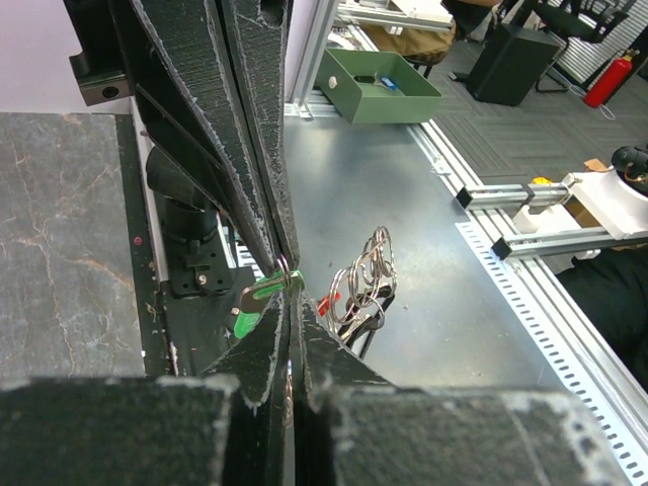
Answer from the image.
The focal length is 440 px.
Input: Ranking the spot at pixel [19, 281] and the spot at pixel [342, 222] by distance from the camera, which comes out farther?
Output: spot at pixel [342, 222]
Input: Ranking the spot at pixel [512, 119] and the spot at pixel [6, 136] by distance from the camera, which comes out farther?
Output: spot at pixel [512, 119]
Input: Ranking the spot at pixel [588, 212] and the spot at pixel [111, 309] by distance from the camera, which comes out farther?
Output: spot at pixel [588, 212]
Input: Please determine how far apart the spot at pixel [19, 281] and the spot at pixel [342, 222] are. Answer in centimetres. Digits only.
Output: 41.0
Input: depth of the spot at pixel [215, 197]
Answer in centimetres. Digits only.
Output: 15.7
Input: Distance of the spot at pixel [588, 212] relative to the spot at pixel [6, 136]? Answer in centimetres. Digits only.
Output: 95.2
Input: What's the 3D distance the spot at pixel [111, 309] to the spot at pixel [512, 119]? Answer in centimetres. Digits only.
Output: 309.9
